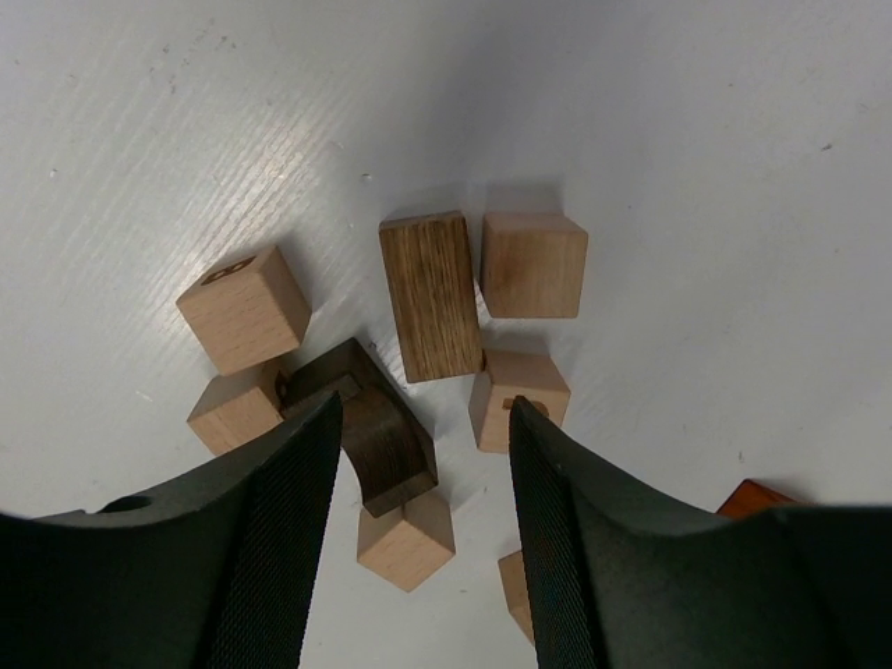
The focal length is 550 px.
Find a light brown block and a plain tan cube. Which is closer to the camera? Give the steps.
Light brown block: pixel (245, 310), depth ≈ 17.4 cm
Plain tan cube: pixel (407, 544), depth ≈ 21.9 cm
Compare the depths: 17.4 < 21.9
Answer: light brown block
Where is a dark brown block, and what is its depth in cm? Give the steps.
Position in the image: (388, 446)
Edges: (308, 363), (416, 495)
Apparent size = √((416 - 308)² + (495 - 363)²) = 171 px
Physical size ≈ 6.5 cm
Distance from the camera = focal length · physical size / apparent size = 550 · 6.5 / 171 = 20.9 cm
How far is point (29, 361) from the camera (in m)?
0.207
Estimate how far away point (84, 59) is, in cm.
16.8
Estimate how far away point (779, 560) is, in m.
0.033
